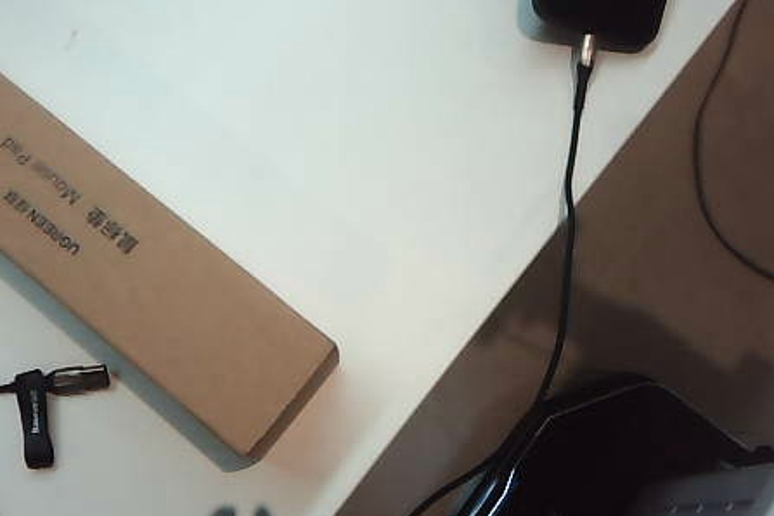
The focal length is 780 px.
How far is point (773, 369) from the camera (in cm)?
119.1
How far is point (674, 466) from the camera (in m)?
1.016
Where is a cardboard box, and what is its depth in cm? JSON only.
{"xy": [172, 303], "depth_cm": 36.7}
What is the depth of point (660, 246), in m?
1.244
